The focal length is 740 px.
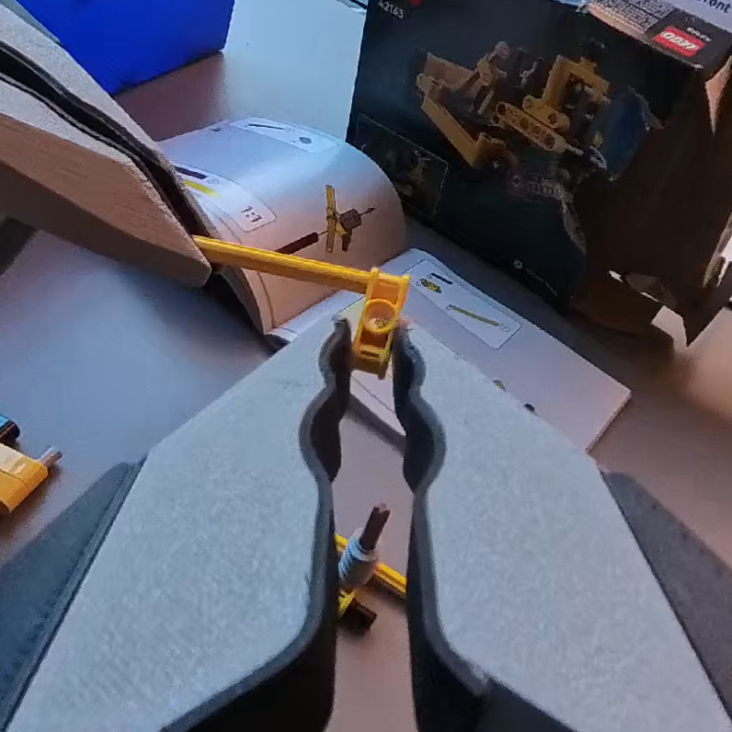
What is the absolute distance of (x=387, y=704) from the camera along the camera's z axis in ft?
0.634

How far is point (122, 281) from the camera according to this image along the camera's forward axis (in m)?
0.290

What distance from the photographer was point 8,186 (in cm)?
13.7

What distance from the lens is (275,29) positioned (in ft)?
1.675

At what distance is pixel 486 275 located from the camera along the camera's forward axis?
14.09 inches
